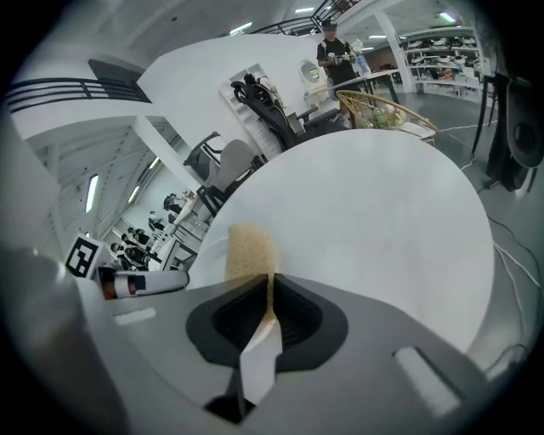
If I'm looking through this camera, how far away is the table @ column 382, row 213? In centimetres, please. No need to be exact. Format: JSON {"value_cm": 13}
Which sits further from the lens, the spot at column 254, row 217 or the spot at column 215, row 165? Format: JSON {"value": "spot at column 215, row 165"}
I'm trying to tell which is farther from the camera, the spot at column 382, row 160 or the spot at column 212, row 159. Format: JSON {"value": "spot at column 212, row 159"}
From the spot at column 212, row 159, how far is the table @ column 382, row 213? In centimetres, please. No need to be exact. Format: JSON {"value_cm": 151}
How far is the spot at column 366, row 158 from where the picture was taken? In centimetres, please. No need to be exact. Format: JSON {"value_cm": 18}
Report the depth value at the spot at column 367, row 188. In centimetres, please. No need to be exact. Format: JSON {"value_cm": 16}
What distance is the spot at column 178, row 111 from the camera at? In centimetres, please. No need to be exact. Format: JSON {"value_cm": 213}
